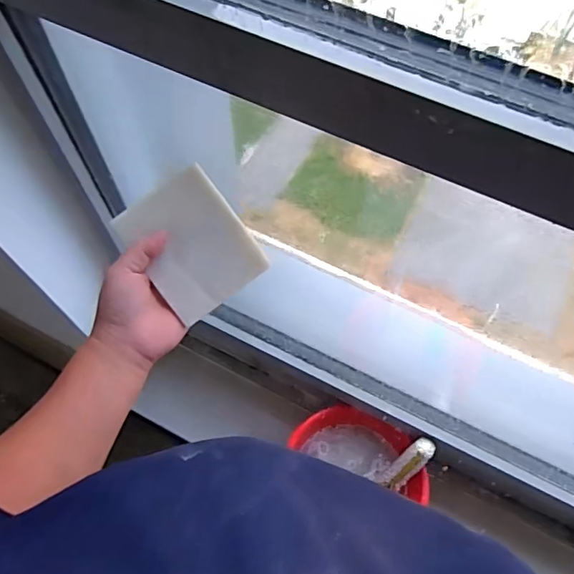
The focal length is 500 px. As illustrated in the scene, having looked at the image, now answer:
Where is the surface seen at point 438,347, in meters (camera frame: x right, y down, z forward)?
(0.340, 0.136, 1.122)

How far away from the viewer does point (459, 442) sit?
0.94 metres

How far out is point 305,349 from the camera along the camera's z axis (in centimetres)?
101.5

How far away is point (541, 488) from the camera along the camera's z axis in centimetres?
92.1

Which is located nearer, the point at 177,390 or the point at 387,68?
the point at 387,68

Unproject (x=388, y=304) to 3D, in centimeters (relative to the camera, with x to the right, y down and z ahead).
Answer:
(23.8, 4.1, 117.2)

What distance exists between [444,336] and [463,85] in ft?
2.79

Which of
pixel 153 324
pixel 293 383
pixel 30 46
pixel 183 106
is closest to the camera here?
pixel 153 324

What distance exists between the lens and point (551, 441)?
1.07 metres

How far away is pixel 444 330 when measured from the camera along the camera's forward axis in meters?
1.14

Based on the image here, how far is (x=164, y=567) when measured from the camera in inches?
9.19

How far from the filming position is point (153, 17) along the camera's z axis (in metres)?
0.42

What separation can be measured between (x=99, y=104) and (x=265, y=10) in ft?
1.46

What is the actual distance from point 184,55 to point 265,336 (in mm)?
671

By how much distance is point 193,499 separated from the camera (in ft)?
0.90

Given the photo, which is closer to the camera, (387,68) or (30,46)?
(387,68)

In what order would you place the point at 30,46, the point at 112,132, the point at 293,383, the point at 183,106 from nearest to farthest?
1. the point at 30,46
2. the point at 112,132
3. the point at 183,106
4. the point at 293,383

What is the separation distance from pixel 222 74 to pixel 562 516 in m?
1.16

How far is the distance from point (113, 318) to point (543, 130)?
35.4 centimetres

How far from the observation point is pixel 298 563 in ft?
0.79

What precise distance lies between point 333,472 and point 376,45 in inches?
11.88

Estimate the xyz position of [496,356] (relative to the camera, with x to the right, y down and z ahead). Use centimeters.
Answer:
(46.5, 15.3, 110.9)

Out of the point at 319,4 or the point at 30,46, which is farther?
the point at 30,46
